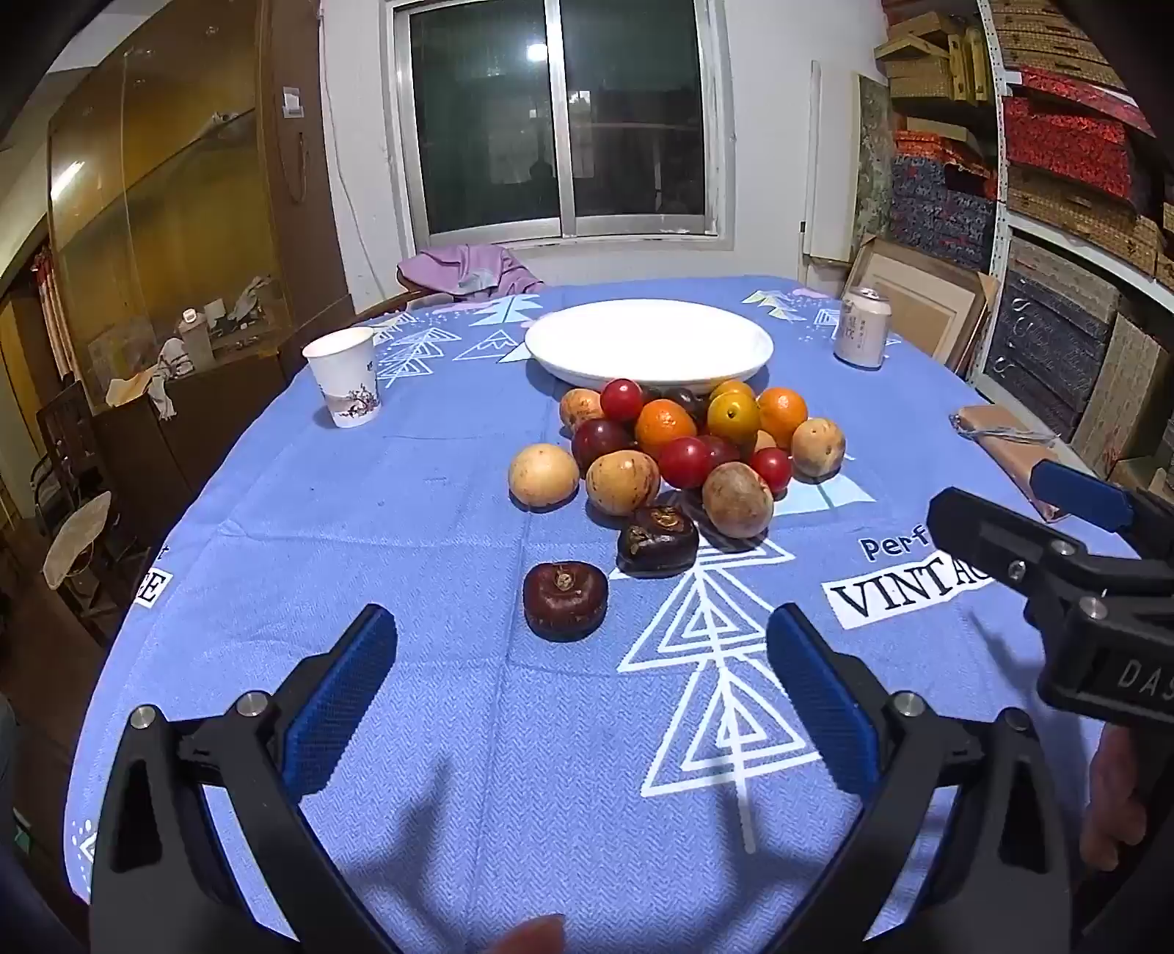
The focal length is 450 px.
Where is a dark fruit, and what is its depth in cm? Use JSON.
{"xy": [566, 600], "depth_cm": 20.8}
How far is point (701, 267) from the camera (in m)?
1.452
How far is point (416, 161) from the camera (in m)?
1.233
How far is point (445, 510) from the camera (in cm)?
29.5
